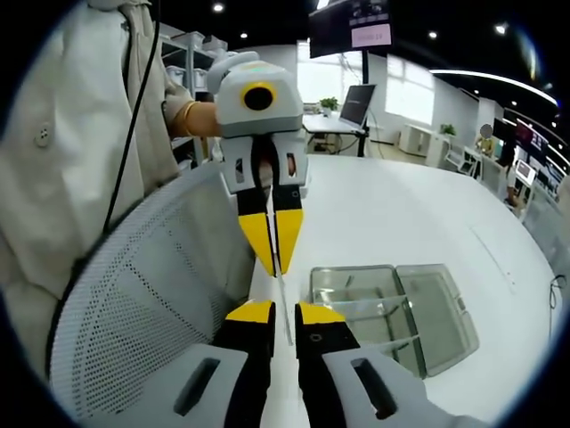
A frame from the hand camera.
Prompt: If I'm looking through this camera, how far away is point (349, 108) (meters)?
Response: 0.86

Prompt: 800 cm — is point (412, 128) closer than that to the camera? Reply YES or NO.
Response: YES

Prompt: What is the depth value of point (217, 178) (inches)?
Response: 11

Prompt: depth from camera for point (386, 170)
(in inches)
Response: 25

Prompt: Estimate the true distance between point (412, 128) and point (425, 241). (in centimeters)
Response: 461

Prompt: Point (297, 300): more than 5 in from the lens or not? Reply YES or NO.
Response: YES

